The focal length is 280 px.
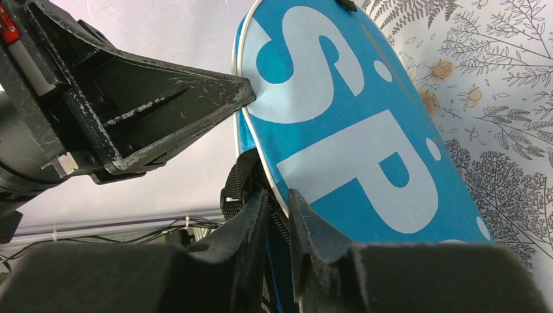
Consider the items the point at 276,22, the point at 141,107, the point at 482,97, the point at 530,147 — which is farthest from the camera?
the point at 482,97

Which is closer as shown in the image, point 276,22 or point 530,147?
point 276,22

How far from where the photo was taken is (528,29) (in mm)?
232

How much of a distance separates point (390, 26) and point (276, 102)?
266 millimetres

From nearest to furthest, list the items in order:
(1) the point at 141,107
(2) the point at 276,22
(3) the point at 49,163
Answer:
(3) the point at 49,163 → (1) the point at 141,107 → (2) the point at 276,22

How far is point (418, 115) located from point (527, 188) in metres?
0.11

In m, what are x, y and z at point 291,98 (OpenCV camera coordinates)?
(0.007, -0.035, 0.161)

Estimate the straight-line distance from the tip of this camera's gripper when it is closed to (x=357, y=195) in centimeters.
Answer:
4.4

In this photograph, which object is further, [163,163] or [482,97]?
[482,97]

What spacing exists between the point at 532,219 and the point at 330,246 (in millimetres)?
250

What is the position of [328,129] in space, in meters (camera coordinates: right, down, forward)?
(0.029, -0.018, 0.164)

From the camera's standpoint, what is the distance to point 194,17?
406 mm

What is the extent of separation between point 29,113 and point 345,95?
0.561 feet

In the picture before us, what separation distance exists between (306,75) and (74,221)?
0.64 m

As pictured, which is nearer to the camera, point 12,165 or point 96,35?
point 12,165

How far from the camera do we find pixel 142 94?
157 mm

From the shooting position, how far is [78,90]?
0.465ft

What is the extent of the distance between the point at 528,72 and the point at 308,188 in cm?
22.9

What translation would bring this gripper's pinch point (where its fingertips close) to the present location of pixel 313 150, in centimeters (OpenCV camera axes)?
(1.9, -2.3, 0.4)

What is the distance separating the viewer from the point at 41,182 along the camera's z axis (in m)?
0.16

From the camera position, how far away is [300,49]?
0.585 feet

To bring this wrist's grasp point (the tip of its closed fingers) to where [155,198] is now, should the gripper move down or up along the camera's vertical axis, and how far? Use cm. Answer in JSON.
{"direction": "down", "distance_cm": 7.0}

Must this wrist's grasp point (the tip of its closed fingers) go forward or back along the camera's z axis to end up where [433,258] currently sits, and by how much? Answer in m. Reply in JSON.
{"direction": "back", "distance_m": 0.117}

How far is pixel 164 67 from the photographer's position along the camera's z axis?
0.15m

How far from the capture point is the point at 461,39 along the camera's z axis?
27.5cm

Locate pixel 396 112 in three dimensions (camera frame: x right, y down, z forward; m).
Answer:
(0.087, -0.035, 0.208)

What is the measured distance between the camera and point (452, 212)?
19.0cm
